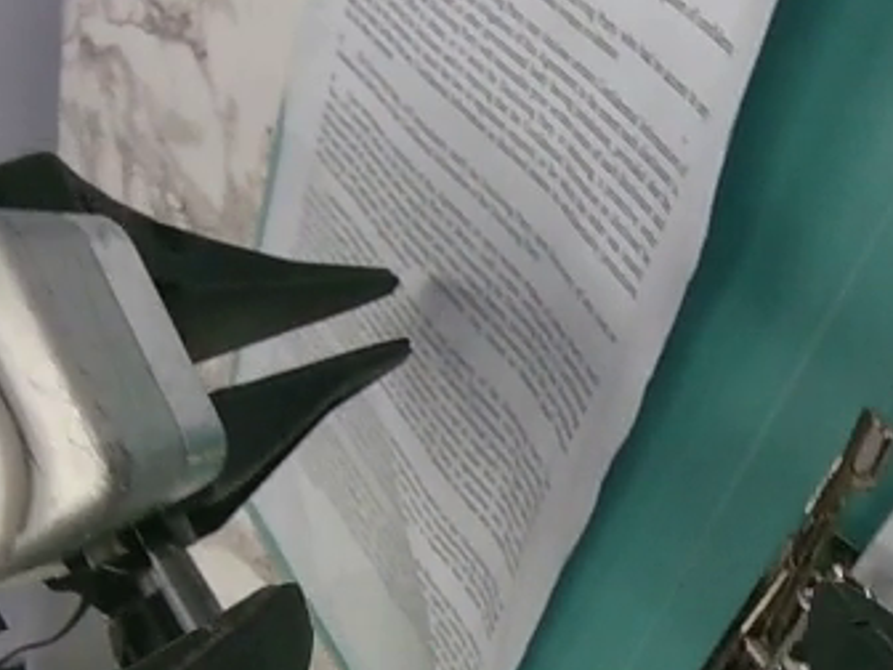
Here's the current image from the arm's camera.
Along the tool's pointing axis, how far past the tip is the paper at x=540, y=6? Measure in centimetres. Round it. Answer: Roughly 17 centimetres.
